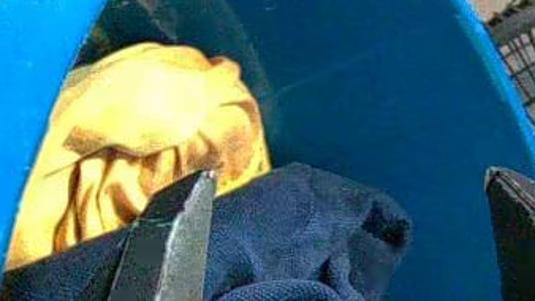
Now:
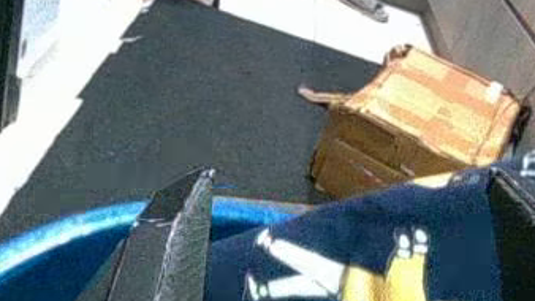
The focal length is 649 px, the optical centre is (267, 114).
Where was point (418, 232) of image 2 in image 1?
moved
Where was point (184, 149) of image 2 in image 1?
out of view
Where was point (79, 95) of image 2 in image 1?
out of view
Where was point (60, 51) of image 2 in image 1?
out of view
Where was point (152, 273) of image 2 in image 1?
on the gripper
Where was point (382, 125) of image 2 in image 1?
out of view
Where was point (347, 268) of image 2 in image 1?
moved
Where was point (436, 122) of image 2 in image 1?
out of view
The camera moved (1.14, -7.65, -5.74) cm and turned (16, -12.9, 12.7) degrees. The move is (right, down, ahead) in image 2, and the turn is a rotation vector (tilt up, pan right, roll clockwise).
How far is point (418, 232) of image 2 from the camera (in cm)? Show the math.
Match in image 1: it moved, so can't triangulate
Estimated depth ≈ 23.6 cm
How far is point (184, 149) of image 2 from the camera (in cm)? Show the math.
Match in image 1: out of view, so can't triangulate
Estimated depth ≈ 114.3 cm
